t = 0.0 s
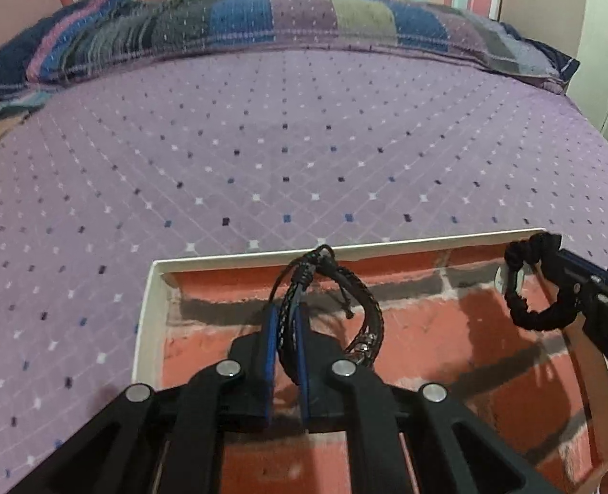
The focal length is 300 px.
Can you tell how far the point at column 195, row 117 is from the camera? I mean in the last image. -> 36.5cm
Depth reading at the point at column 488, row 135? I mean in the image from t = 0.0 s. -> 37.5cm
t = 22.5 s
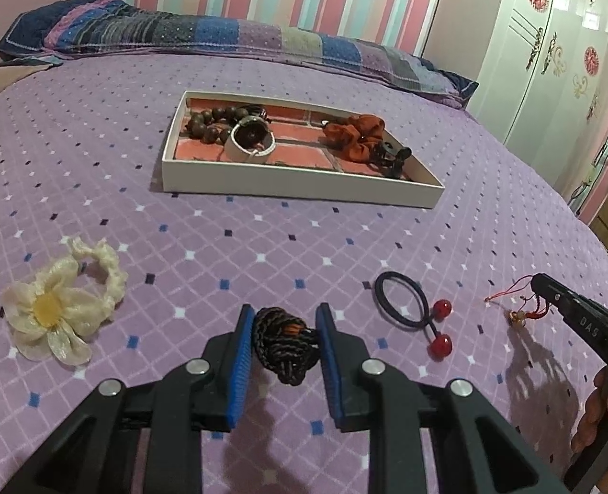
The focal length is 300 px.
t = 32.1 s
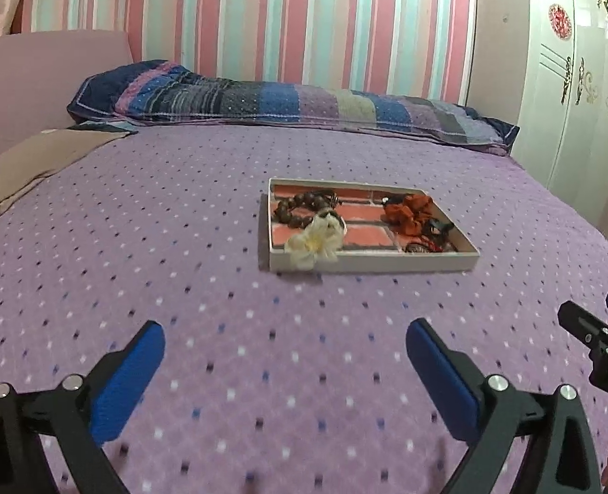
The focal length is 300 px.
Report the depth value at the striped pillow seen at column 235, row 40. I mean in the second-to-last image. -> 85.7cm
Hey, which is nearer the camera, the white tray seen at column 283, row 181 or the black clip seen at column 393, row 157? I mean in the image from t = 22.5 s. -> the white tray
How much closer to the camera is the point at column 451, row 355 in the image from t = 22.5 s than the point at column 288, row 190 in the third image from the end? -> 7.4cm
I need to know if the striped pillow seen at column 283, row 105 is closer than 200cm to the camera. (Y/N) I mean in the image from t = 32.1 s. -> Y
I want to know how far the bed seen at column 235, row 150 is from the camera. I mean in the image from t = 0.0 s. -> 30.9cm
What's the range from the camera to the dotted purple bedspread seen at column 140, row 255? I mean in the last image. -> 37.3cm
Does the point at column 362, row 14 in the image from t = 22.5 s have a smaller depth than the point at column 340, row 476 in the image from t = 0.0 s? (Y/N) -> N
